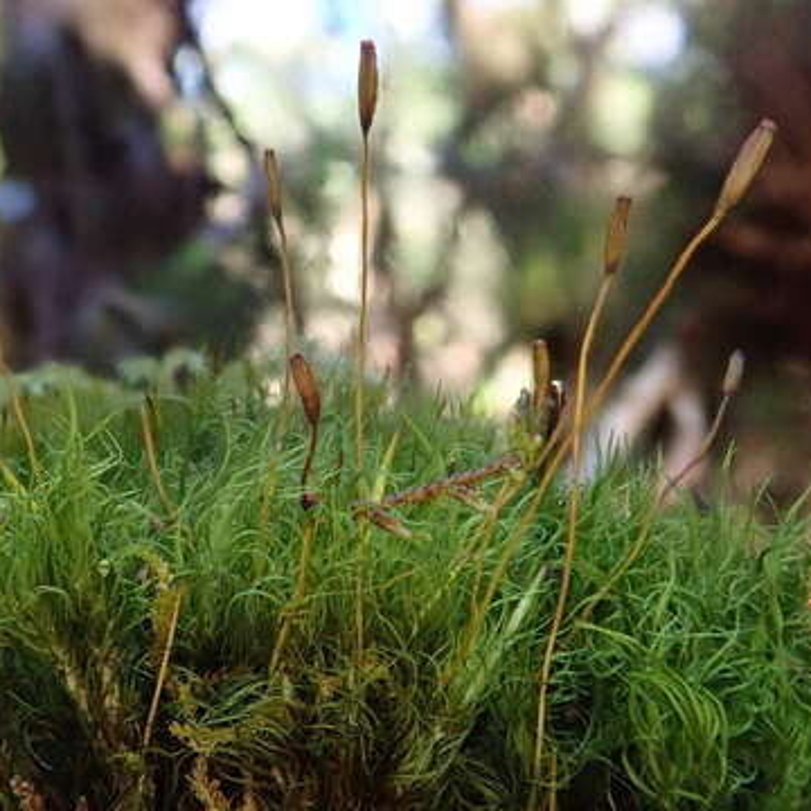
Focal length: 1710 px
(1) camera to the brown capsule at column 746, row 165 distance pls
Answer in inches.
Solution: approximately 2.0 inches
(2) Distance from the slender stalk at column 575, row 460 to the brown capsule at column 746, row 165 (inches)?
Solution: approximately 0.4 inches
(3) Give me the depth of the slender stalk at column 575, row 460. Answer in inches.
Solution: approximately 2.1 inches
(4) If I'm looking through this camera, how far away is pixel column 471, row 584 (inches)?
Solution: approximately 2.1 inches
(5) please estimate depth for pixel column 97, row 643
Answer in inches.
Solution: approximately 2.0 inches
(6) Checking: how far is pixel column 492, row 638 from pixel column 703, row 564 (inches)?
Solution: approximately 0.4 inches
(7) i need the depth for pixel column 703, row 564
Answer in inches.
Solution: approximately 2.3 inches
